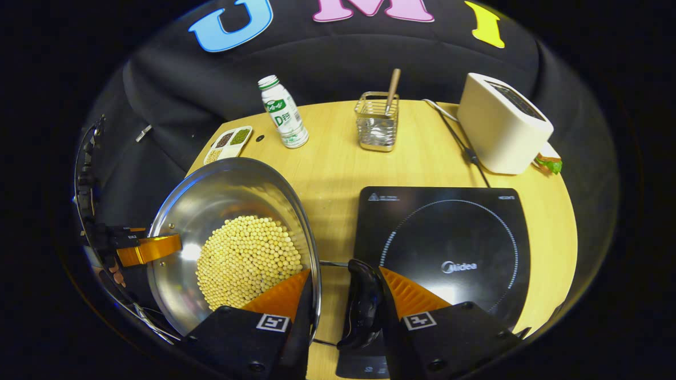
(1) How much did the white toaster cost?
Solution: Can't tell from the photo
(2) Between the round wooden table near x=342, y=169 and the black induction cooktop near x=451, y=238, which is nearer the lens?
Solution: The black induction cooktop
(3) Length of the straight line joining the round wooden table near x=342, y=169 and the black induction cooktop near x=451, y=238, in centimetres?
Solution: ~24.6 centimeters
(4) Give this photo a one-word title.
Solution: Kitchenware
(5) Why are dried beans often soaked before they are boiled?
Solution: Soaking softens them so that they cook faster and more evenly.
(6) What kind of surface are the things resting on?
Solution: A light wooden tabletop
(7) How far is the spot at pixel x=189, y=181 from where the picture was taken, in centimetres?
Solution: ~18.5 centimeters
